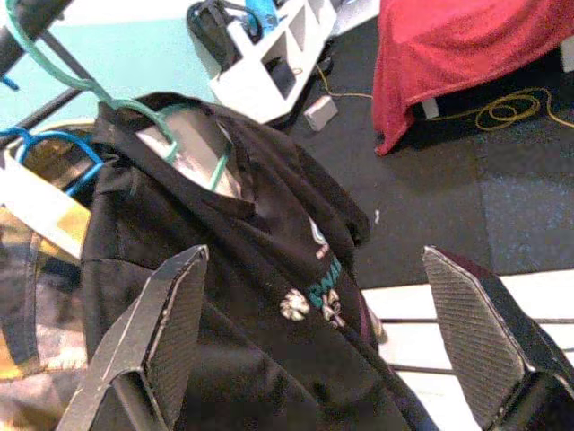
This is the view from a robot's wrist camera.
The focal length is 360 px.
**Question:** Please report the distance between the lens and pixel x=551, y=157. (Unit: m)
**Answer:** 1.06 metres

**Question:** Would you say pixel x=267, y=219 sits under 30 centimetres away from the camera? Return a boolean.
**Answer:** false

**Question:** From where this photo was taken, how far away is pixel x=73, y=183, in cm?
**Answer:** 32 centimetres

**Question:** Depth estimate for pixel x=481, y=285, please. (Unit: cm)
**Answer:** 9 centimetres

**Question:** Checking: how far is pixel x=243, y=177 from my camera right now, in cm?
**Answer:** 41 centimetres

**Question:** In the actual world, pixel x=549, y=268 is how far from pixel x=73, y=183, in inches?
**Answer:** 40 inches

